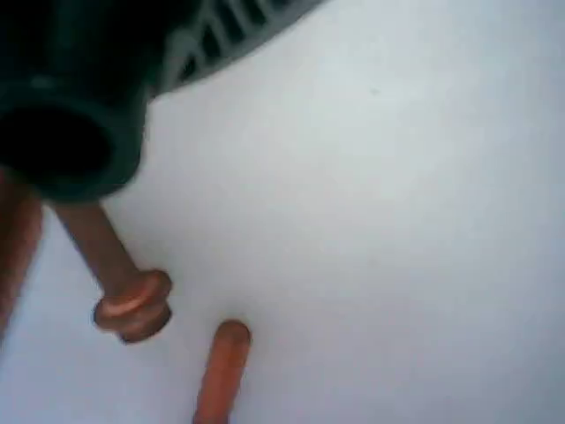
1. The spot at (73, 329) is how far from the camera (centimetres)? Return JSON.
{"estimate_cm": 11.6}
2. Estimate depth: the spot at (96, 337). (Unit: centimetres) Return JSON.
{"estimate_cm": 11.7}
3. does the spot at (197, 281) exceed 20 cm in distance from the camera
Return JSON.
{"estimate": false}
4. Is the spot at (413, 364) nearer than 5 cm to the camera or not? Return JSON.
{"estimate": false}
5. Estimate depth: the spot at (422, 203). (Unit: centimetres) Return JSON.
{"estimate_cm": 10.7}
